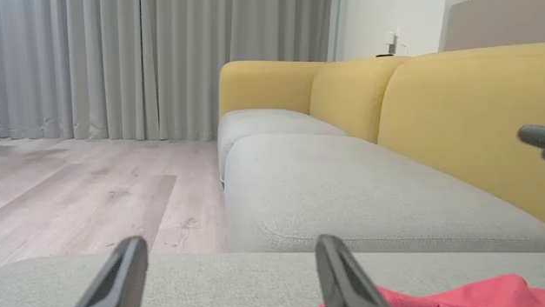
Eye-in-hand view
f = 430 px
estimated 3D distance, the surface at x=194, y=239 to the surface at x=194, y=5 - 9 feet
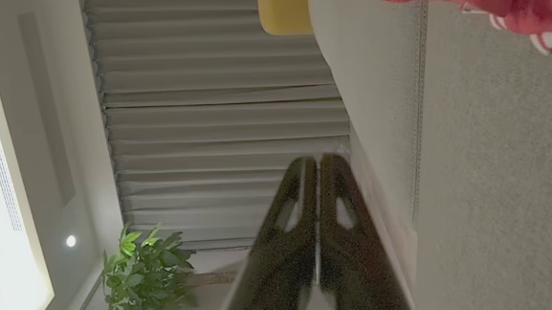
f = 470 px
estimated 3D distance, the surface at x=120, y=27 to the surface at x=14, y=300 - 7 feet
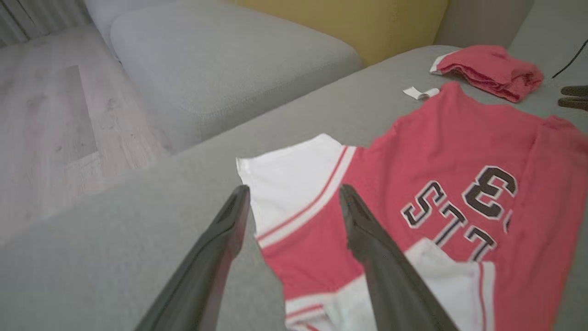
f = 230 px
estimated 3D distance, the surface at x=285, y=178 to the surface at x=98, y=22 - 6 feet
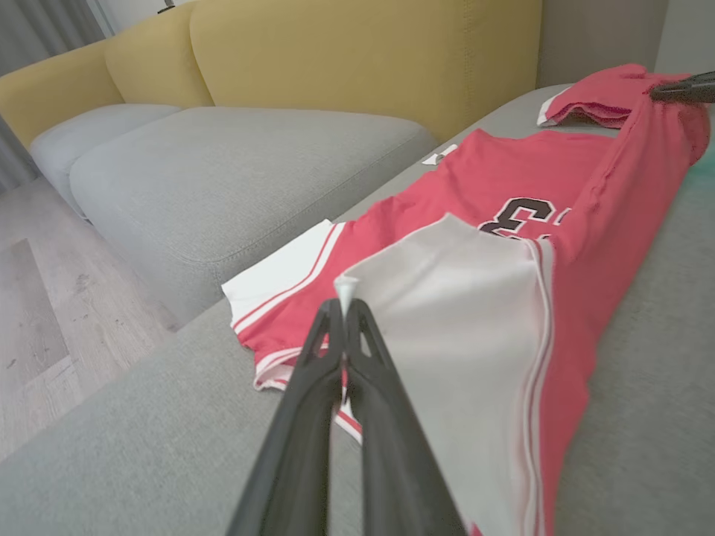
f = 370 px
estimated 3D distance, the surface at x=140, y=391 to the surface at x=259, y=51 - 3 feet
